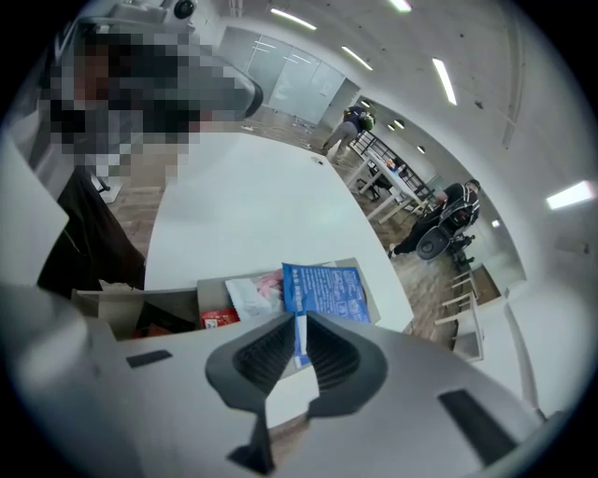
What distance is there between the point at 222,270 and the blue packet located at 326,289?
About 15.6 centimeters.
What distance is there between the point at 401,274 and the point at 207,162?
About 241.0 centimeters.
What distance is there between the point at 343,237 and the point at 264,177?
About 26.7 centimeters.
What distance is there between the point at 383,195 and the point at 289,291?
About 393.1 centimeters.
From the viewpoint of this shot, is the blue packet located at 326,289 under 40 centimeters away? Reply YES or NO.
YES.
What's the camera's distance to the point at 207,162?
About 29.3 centimeters.
